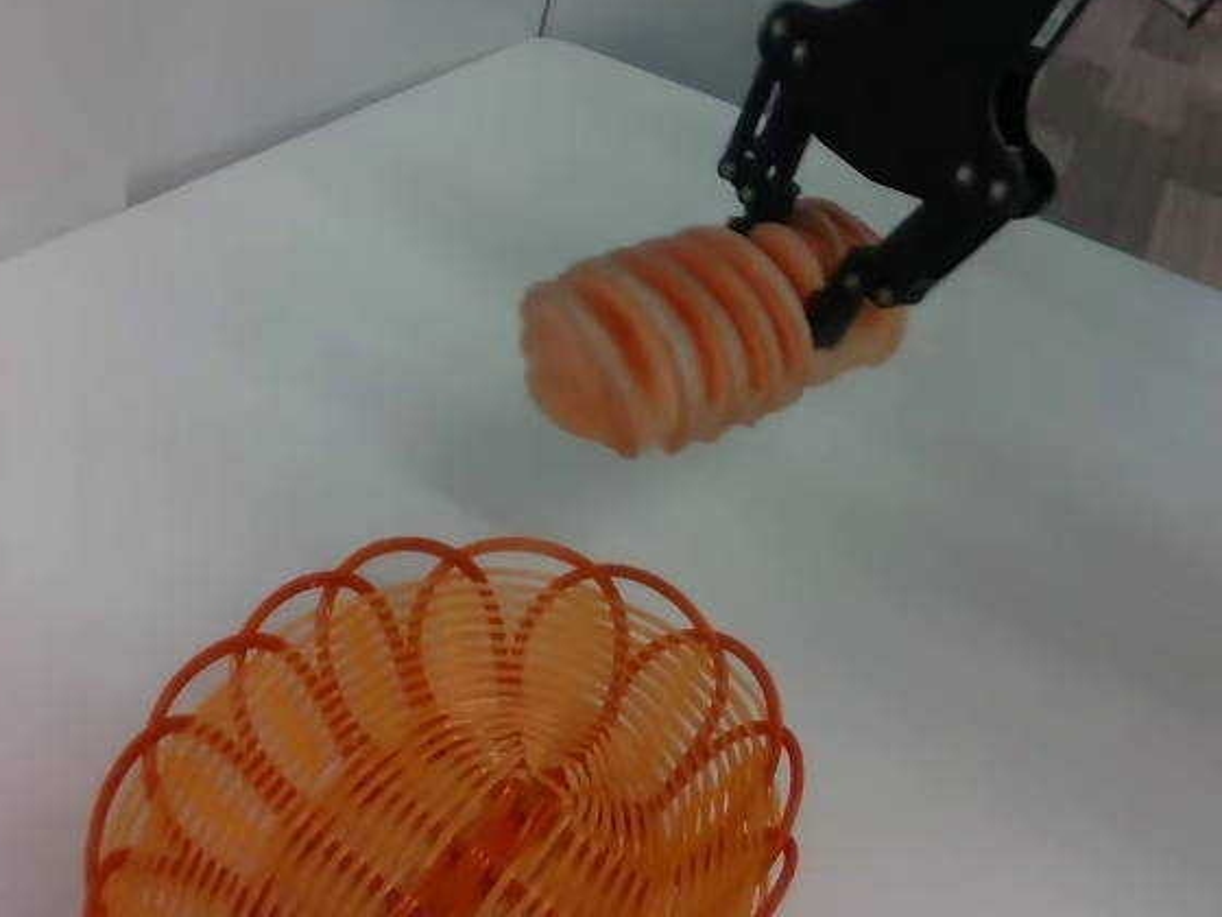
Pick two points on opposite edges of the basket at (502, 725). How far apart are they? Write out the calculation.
True span ≈ 14.3 cm
Opposite edges: (145, 728), (786, 728)
Span in the image = 786 − 145 = 641 px
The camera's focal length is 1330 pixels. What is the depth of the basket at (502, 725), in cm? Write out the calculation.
Distance = focal length × true span / span in the image = 1330 × 14.3 / 641 = 29.7 cm
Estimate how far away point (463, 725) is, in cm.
32.4
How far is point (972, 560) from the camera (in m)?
0.458
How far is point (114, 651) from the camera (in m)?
0.342
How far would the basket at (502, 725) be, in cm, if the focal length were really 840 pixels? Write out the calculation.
Distance = focal length × true span / span in the image = 840 × 14.3 / 641 = 18.7 cm
